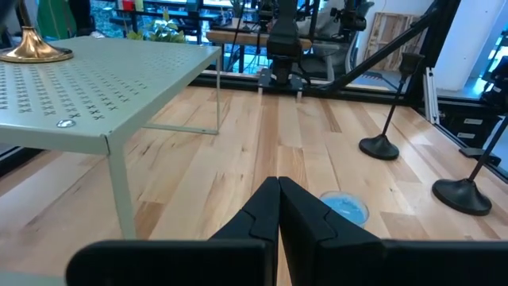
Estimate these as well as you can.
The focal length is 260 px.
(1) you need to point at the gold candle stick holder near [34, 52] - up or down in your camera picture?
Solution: up
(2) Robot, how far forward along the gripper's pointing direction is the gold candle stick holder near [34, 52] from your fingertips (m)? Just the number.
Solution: 0.196
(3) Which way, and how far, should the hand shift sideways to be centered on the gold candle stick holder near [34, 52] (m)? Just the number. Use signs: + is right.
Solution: -0.251
